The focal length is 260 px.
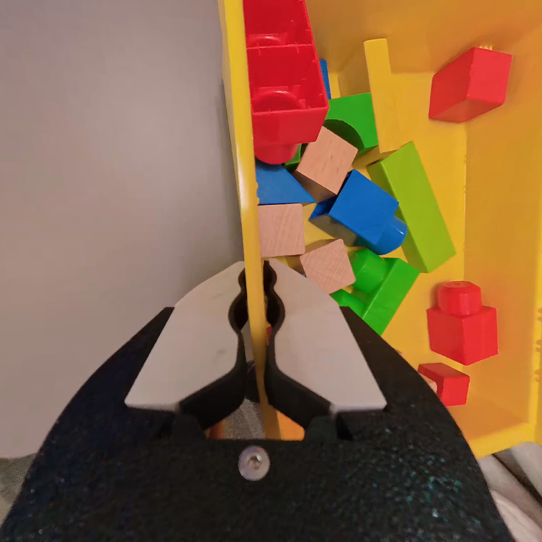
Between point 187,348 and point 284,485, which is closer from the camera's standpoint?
point 284,485

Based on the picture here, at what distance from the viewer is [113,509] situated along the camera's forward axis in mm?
39

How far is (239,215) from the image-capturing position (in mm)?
194

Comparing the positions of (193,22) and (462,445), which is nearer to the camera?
(462,445)

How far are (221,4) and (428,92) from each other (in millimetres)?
175

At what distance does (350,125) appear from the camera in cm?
15.7

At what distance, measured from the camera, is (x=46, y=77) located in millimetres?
148

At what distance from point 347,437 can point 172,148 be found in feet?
0.606

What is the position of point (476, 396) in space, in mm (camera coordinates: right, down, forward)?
(175, 108, 228)

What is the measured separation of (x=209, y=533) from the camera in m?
0.038

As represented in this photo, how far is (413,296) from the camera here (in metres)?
0.217

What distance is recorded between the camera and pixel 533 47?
17.3cm

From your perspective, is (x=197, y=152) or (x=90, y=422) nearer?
(x=90, y=422)

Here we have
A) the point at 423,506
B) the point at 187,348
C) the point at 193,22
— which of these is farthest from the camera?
the point at 193,22

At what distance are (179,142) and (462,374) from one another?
0.891 feet

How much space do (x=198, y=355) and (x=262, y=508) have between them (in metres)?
0.040

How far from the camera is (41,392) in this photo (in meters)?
0.182

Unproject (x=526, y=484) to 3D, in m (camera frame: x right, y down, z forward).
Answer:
(0.304, 0.256, 0.315)

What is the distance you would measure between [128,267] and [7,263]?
0.240 ft

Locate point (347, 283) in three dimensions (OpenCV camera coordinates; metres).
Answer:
(0.047, 0.008, 0.165)

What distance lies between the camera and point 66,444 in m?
0.050

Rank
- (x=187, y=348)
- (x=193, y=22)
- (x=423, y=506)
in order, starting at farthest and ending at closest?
(x=193, y=22)
(x=187, y=348)
(x=423, y=506)

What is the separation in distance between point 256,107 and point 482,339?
0.219m
